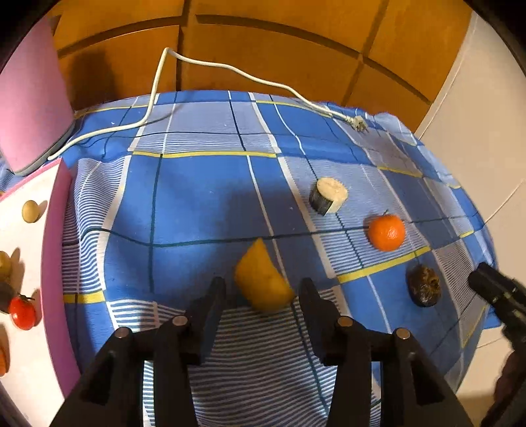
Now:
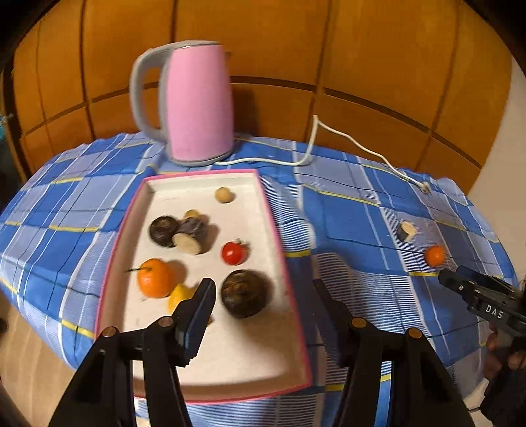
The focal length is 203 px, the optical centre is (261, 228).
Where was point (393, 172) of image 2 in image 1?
[308, 107]
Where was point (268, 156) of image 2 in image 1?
[110, 124]
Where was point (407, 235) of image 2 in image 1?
[329, 202]
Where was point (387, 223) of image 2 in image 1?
[292, 185]
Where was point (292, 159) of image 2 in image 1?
[141, 118]
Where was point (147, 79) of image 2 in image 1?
out of view
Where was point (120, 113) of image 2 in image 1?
out of view
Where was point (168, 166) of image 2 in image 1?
[13, 181]
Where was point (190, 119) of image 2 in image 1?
out of view
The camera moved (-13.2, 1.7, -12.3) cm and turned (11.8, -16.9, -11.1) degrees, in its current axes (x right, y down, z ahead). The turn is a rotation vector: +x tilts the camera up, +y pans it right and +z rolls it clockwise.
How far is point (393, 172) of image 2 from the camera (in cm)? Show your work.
Same point in image 1: (308, 107)
Lens distortion: too large to triangulate
Depth by eye ≈ 45.2 cm
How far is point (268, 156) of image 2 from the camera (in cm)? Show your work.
Same point in image 1: (110, 124)
Lens distortion: too large to triangulate
Depth by eye ≈ 40.4 cm
